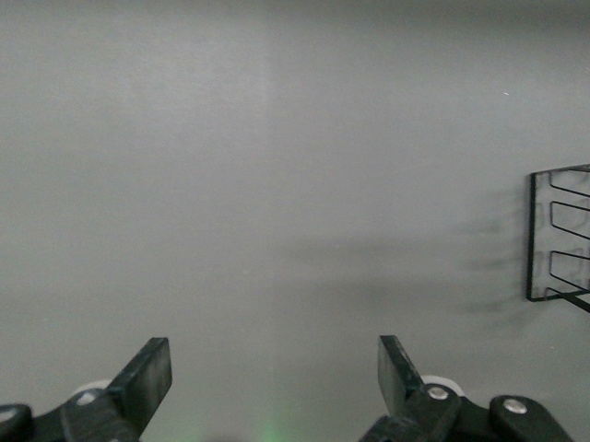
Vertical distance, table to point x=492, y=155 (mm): 0
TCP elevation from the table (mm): 421
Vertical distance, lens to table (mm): 570
